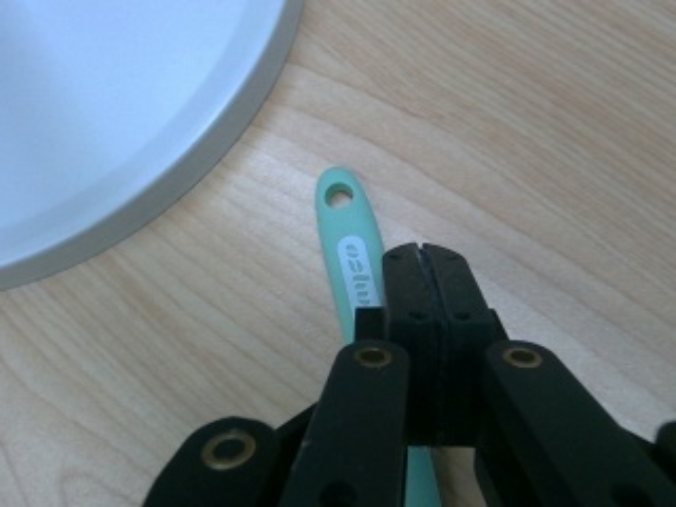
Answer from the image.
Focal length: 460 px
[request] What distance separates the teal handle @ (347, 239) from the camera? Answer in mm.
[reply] 116 millimeters.
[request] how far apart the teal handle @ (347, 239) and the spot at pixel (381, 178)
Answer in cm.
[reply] 2.3 centimeters.
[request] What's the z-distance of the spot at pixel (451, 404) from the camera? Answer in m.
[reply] 0.076 meters.
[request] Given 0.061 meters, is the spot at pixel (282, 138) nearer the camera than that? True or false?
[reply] False.
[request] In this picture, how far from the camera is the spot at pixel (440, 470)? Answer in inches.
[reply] 3.4 inches.
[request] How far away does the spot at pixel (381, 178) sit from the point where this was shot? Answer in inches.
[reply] 5.0 inches.
